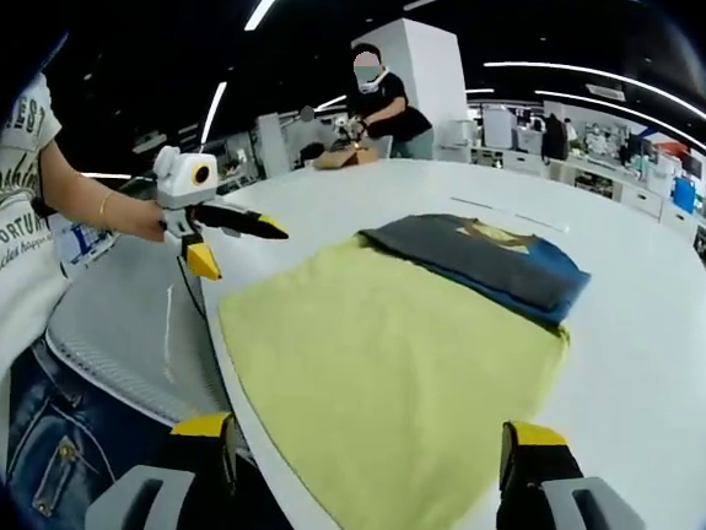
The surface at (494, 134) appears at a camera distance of 195.3 centimeters.
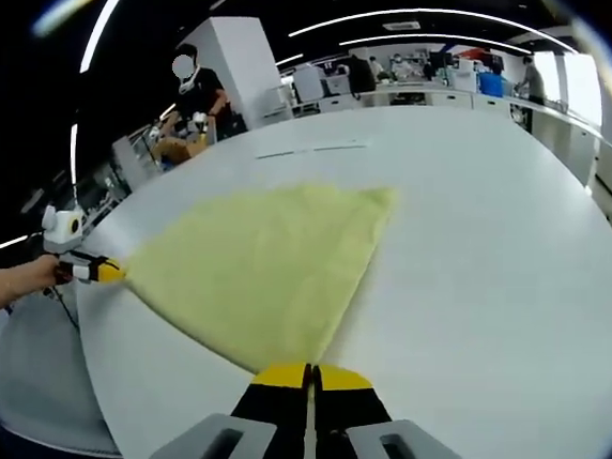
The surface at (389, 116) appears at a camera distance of 64.6 centimeters.
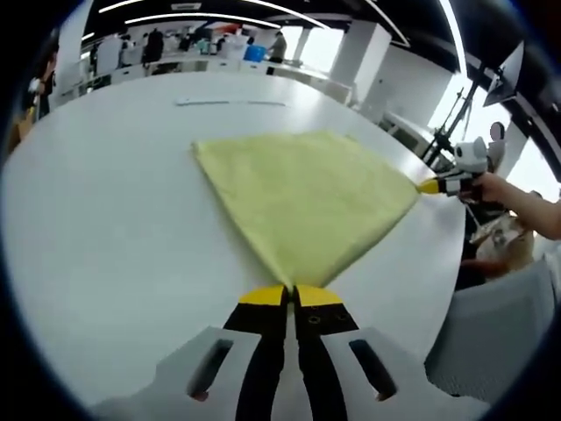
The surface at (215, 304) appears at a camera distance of 10.8 centimeters.
